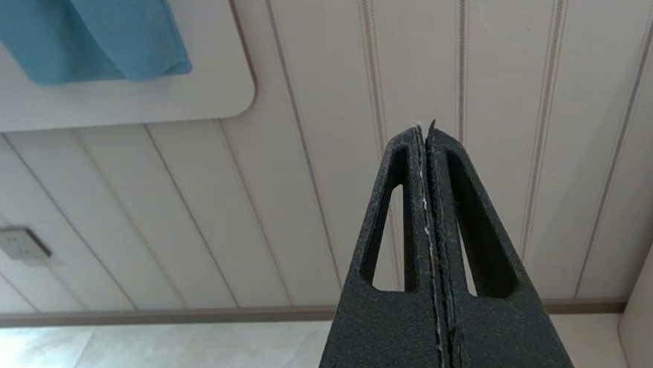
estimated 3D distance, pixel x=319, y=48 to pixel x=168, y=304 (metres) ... 0.76
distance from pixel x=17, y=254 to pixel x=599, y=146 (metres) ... 1.14
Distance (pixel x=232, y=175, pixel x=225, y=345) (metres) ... 0.47
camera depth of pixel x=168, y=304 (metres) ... 1.16
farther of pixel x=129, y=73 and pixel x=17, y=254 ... pixel x=17, y=254
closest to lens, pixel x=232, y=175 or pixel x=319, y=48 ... pixel x=319, y=48
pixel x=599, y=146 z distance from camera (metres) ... 0.70
